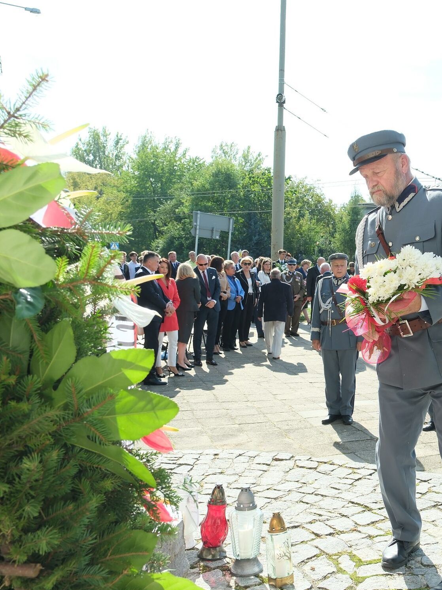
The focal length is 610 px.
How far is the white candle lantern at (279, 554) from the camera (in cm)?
317.4
